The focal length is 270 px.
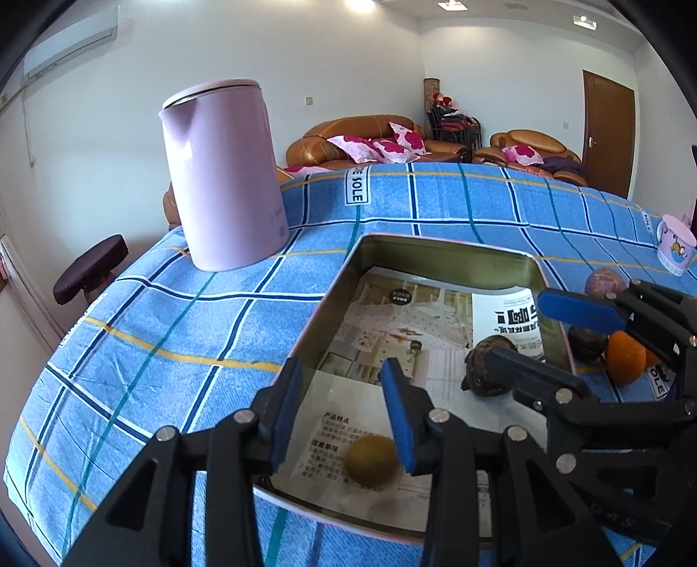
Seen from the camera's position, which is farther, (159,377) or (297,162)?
(297,162)

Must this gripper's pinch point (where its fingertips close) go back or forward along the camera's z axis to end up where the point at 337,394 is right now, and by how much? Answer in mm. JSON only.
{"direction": "forward", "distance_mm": 26}

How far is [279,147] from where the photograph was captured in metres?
2.12

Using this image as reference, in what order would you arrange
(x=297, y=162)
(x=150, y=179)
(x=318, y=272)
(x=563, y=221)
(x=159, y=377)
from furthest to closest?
(x=297, y=162), (x=150, y=179), (x=563, y=221), (x=318, y=272), (x=159, y=377)

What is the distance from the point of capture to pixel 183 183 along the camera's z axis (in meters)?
0.23

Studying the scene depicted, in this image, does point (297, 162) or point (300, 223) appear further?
point (297, 162)

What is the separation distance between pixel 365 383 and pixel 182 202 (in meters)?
0.27

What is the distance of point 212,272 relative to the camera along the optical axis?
0.29 metres

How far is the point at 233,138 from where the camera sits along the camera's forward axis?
220 millimetres

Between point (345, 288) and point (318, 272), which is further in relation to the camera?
point (318, 272)

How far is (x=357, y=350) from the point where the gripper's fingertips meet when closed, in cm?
5.3

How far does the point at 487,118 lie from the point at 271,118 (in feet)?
10.40

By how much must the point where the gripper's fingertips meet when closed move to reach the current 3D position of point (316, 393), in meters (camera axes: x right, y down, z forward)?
(-0.015, 0.024, 0.027)

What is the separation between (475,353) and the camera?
143 mm

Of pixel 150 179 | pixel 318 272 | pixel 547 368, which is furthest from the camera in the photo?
pixel 150 179

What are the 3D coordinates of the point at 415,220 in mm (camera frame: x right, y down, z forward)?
(99, -104, 335)

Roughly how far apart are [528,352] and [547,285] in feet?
0.16

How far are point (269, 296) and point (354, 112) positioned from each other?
122.57 inches

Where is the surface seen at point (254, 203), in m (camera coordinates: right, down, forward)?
(-0.096, -0.105, 0.272)

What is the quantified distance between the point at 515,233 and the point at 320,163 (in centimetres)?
210.2

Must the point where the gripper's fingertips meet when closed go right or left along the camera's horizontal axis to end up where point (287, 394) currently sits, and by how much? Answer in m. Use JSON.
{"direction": "left", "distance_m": 0.020}

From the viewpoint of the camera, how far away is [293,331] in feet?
0.67

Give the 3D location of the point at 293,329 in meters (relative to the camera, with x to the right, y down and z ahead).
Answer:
(-0.037, 0.024, 0.206)

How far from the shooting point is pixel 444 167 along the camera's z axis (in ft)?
1.12

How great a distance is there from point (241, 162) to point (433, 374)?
0.26 m

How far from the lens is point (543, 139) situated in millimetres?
2294

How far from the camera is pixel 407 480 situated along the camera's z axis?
0.11 m
